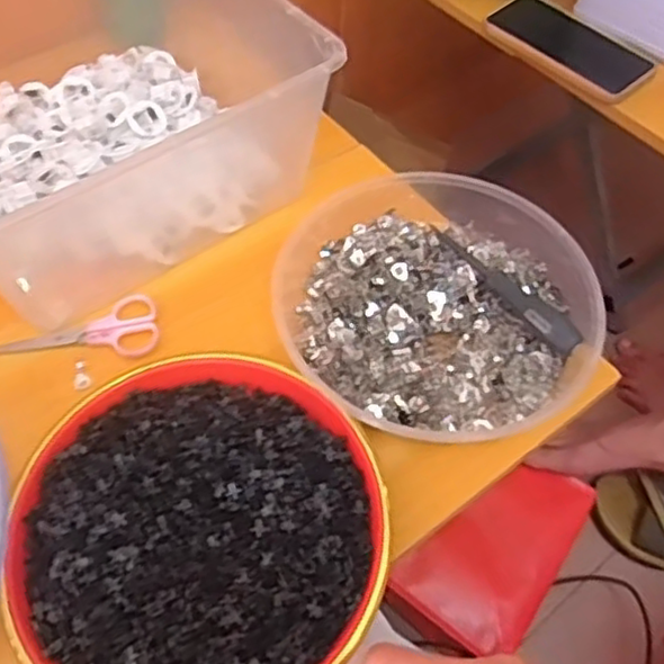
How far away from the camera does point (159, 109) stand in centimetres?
61.7

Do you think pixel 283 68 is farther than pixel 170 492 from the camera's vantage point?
Yes

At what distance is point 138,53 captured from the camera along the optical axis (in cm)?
68.2

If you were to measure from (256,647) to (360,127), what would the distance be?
784 millimetres

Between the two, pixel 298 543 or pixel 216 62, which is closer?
pixel 298 543

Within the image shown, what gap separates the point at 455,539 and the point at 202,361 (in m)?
0.48

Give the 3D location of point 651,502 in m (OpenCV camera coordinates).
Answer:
(0.393, 0.208, 0.936)

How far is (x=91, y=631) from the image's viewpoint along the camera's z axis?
409 mm

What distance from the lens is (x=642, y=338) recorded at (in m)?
1.35

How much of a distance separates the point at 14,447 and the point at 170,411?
10.5 cm

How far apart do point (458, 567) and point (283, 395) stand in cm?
44.9

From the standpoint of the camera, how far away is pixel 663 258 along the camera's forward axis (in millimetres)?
1241

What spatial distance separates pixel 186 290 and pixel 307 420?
152 millimetres

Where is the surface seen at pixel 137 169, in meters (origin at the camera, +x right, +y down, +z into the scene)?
(-0.150, -0.126, 0.558)

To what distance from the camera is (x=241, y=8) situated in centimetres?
57.0

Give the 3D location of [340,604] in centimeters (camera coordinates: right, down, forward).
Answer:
(0.4, 14.9, 41.9)

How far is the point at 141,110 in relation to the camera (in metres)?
0.61

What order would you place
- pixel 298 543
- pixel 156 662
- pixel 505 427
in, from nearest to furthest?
pixel 156 662
pixel 298 543
pixel 505 427

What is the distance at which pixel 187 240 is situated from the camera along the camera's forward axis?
0.58 meters

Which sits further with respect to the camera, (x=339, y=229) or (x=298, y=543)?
(x=339, y=229)

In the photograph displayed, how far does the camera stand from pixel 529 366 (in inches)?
20.30

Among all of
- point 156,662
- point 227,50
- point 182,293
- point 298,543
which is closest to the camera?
point 156,662

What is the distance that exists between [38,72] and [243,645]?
551 millimetres
